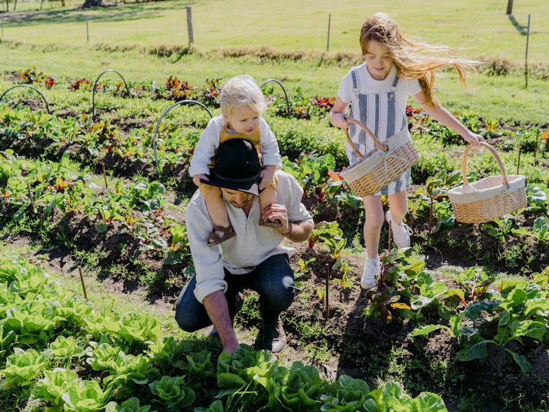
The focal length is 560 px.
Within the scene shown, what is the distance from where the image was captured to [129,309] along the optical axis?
4092 mm

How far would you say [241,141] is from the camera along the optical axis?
115 inches

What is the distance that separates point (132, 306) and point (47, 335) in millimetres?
776

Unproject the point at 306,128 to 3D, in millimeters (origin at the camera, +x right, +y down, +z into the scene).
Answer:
(408, -993, 7196)

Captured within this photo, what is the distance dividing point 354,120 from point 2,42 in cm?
2113

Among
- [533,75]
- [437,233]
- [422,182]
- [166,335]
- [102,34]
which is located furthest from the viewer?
[102,34]

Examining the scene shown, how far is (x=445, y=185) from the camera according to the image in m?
5.19

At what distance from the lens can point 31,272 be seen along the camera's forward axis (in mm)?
3960

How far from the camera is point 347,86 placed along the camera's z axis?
3.70 m

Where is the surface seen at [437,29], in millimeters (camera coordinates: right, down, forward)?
(5980, -6482, 20586)

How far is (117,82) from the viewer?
11798mm

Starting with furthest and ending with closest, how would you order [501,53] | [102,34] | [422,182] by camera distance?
[102,34] → [501,53] → [422,182]

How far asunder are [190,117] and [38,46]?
1373 centimetres

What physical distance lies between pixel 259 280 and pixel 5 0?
47632 mm

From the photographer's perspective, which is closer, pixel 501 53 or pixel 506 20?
pixel 501 53

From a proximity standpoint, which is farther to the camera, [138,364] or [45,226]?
[45,226]

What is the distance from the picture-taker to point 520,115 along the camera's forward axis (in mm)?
8447

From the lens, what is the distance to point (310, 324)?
147 inches

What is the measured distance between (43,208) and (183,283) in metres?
2.00

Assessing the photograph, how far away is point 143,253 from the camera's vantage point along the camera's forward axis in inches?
184

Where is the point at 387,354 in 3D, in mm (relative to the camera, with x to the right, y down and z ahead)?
(682, 897, 3395)

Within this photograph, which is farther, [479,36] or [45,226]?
[479,36]

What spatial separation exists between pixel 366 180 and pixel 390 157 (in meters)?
0.20
